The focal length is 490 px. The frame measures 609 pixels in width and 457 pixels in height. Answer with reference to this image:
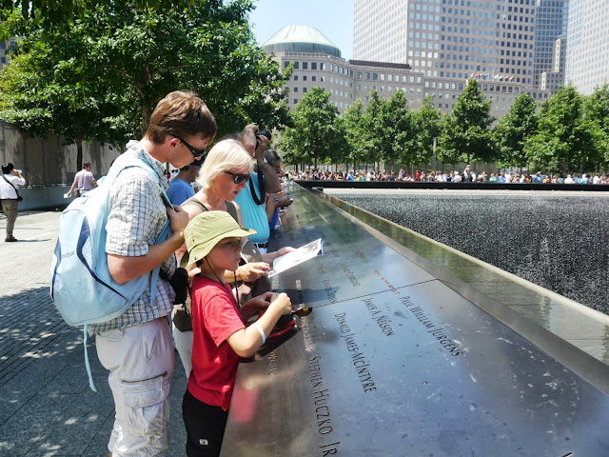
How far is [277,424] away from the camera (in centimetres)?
140

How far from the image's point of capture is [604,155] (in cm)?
4791

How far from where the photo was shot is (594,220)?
13086 mm

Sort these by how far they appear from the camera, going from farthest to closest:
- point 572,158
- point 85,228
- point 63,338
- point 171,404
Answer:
point 572,158 > point 63,338 > point 171,404 > point 85,228

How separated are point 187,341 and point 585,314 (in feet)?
11.1

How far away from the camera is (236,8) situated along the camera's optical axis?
21.7m

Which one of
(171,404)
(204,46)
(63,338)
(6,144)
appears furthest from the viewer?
(6,144)

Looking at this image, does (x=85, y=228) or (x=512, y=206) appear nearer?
(x=85, y=228)

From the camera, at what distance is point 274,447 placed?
1.31 meters

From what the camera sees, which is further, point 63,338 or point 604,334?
point 63,338

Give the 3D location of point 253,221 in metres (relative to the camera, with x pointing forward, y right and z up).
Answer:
(3.57, -0.37, 0.05)

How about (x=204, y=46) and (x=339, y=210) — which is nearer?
(x=339, y=210)

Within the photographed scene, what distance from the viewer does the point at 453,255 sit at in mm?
5582

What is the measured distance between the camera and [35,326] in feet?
16.8

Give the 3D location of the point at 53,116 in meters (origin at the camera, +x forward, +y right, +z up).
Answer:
(20.62, -10.66, 4.75)

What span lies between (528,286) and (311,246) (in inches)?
132

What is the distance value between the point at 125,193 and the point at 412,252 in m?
2.14

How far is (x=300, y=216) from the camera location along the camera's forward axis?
20.5 feet

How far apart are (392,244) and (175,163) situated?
215cm

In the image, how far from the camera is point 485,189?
26859 mm

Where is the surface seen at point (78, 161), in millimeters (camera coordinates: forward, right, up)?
(22906, -10667, 3167)

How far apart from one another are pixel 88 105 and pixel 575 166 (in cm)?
4496

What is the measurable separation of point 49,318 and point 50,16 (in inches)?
131
